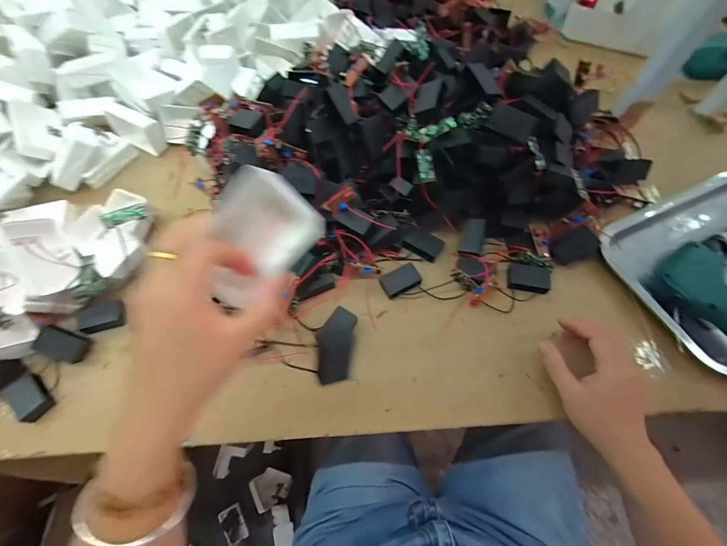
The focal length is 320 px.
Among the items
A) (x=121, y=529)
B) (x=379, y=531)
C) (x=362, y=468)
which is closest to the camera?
(x=121, y=529)

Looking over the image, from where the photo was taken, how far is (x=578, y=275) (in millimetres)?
410

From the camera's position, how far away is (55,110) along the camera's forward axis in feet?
1.769

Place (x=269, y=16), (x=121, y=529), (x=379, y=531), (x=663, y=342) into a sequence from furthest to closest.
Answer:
(x=269, y=16) → (x=379, y=531) → (x=663, y=342) → (x=121, y=529)

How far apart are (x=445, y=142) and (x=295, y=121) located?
18.4cm

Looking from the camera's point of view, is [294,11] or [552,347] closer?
[552,347]

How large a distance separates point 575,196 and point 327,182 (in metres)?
0.309

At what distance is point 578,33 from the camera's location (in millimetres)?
687

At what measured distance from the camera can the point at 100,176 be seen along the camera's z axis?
51.2 centimetres

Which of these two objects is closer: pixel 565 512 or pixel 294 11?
pixel 565 512

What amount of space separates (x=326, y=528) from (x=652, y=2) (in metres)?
0.917

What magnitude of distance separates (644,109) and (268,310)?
64.0cm

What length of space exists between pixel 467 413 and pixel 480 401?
0.020 m

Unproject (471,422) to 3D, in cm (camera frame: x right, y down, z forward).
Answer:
(12.0, 16.5, 35.9)

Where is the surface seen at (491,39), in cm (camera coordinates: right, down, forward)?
(25.2, -46.0, 63.7)

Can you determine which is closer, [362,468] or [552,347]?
[552,347]

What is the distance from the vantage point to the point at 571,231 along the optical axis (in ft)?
1.366

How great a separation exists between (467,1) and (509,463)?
77.5 centimetres

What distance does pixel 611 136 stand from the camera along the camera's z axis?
1.632 ft

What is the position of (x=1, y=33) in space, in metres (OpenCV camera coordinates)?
(-0.559, -0.369, 0.499)

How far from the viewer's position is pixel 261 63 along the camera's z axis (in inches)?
21.66

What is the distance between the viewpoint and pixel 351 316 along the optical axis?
39.4cm

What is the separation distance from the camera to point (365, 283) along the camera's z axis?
0.414m
